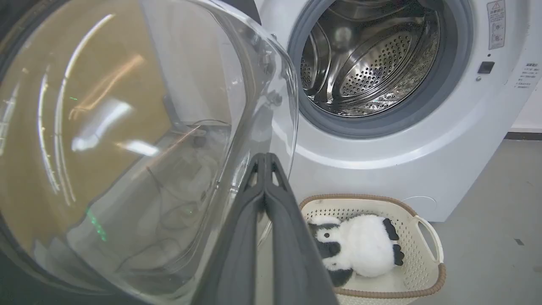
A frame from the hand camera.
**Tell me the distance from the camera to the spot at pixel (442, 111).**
42.6 cm

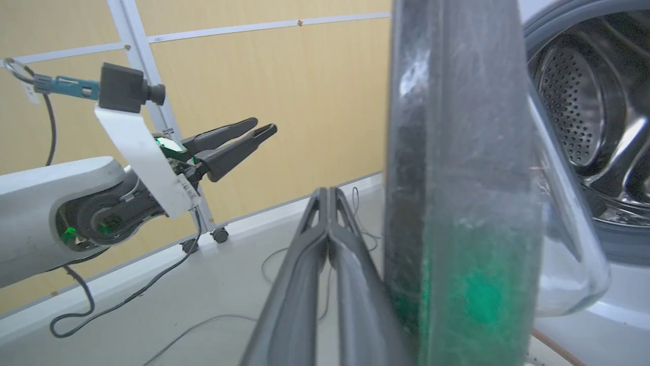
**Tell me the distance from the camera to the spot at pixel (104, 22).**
68.0 cm

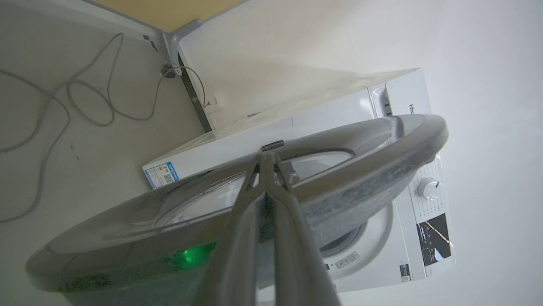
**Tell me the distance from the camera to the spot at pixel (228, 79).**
111.1 cm

